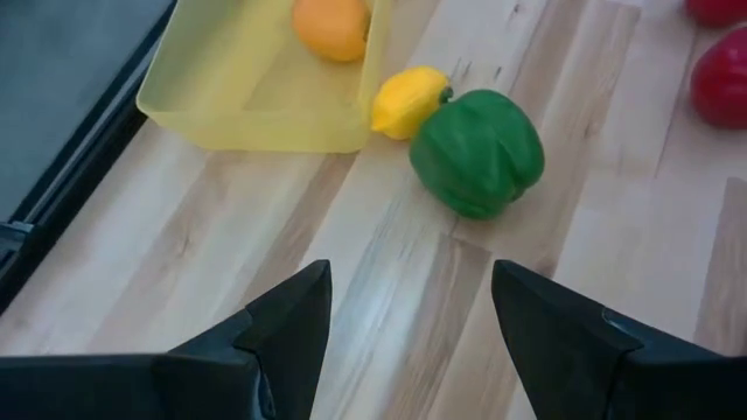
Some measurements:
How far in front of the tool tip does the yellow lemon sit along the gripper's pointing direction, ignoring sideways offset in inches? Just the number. 7.9
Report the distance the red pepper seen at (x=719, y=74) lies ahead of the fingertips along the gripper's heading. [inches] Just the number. 6.7
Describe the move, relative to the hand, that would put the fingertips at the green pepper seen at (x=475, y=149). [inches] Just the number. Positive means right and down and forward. 2.0, -0.5, 5.4
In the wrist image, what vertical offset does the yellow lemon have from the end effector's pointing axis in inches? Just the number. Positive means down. -1.6
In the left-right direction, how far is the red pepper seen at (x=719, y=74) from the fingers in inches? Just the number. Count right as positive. 8.6
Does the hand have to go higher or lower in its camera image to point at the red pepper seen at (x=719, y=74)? up
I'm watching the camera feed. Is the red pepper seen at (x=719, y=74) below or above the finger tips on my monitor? above
